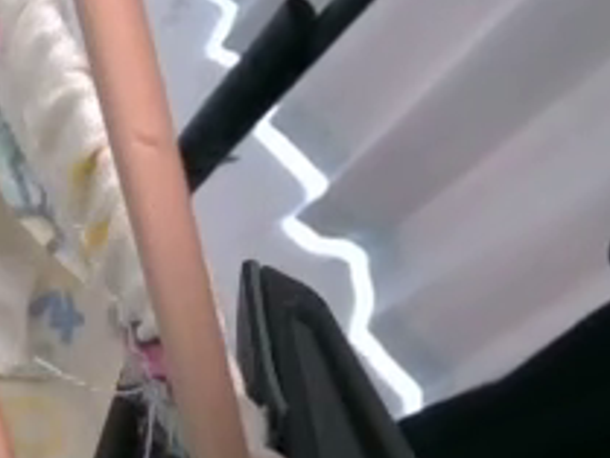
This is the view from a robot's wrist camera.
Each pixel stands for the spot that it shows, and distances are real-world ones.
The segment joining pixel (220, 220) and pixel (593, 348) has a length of 3.2 ft.
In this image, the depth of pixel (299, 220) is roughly 5.3 ft.
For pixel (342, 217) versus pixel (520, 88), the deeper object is pixel (342, 217).
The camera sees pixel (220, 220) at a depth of 5.0 ft.
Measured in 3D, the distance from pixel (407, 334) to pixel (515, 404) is 3.0 ft.
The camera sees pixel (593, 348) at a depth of 2.0 ft.
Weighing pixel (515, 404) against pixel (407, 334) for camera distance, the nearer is pixel (515, 404).
